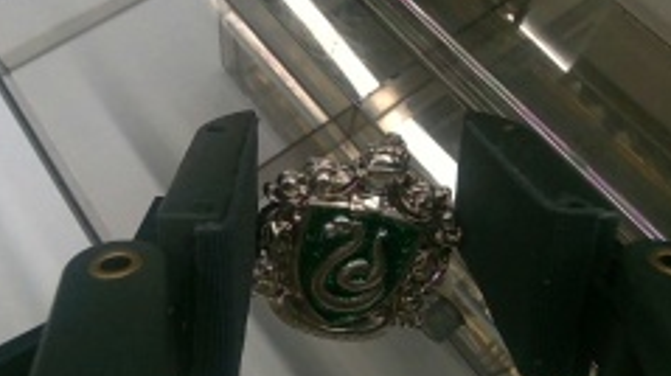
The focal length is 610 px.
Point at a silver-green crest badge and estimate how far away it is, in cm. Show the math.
Position in the image: (357, 237)
Edges: (335, 163), (375, 332)
Size in the image = √((375 − 335)² + (332 − 163)²) = 174 px
Physical size ≈ 2.7 cm
Depth = focal length × physical size ÷ size in the image = 610 × 2.7 ÷ 174 = 9.5 cm
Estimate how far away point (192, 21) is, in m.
0.270
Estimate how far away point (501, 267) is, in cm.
8.2
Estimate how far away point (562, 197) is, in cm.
7.2
